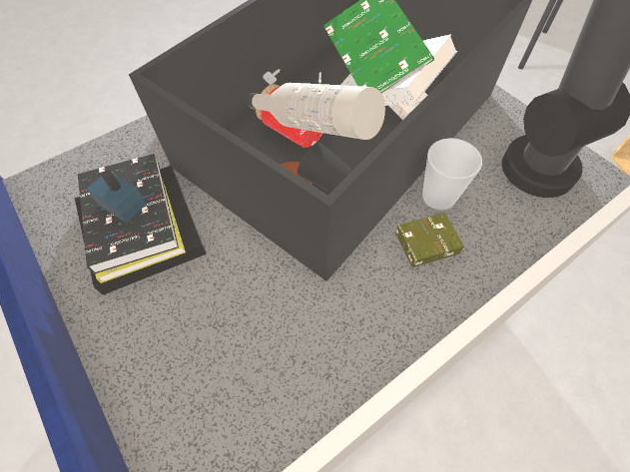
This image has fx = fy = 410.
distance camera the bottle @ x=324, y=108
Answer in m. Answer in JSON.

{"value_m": 0.627}

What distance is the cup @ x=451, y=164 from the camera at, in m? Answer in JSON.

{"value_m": 0.760}

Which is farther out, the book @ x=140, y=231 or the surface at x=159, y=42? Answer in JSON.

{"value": "surface at x=159, y=42"}

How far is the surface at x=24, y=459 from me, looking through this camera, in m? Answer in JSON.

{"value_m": 1.231}

